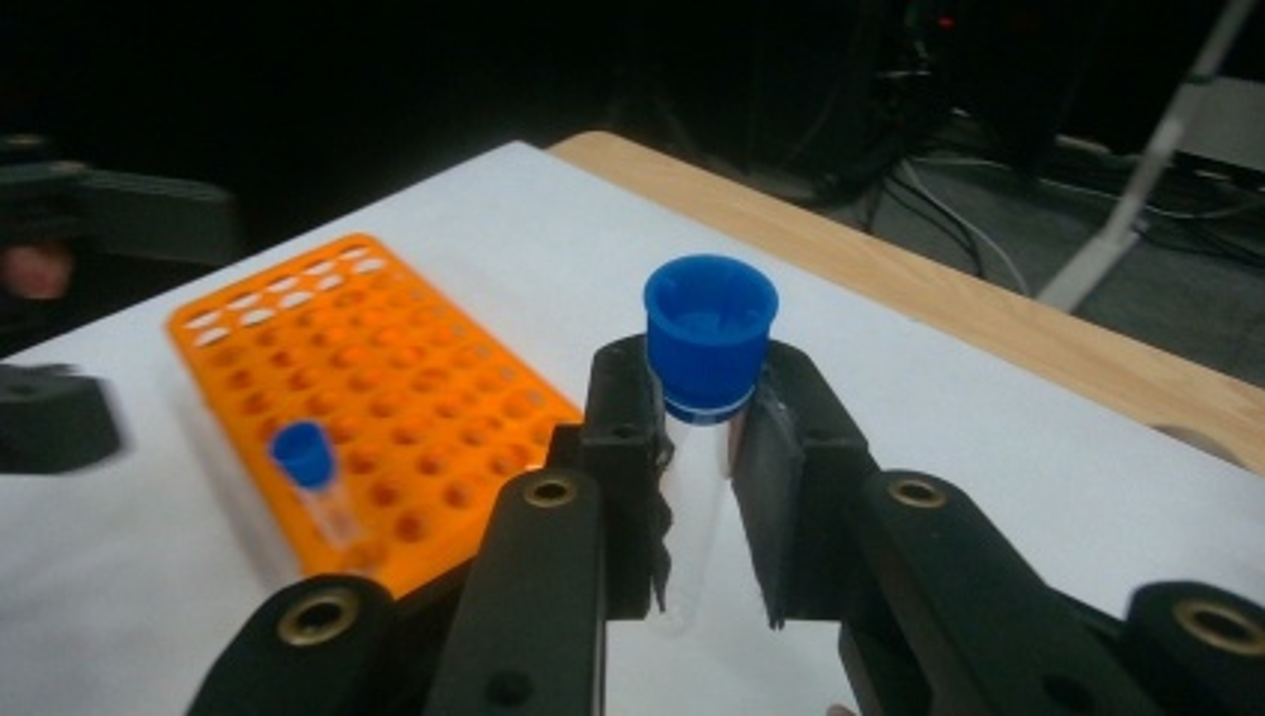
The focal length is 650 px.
(1) Is the orange rack at column 332, row 341 nearer to the camera than the blue cap at column 708, row 293, or the other way round?
Solution: the blue cap
(2) How distant is the orange rack at column 332, row 341 from the blue cap at column 708, row 293? Roughly is fine.
Solution: 31 centimetres
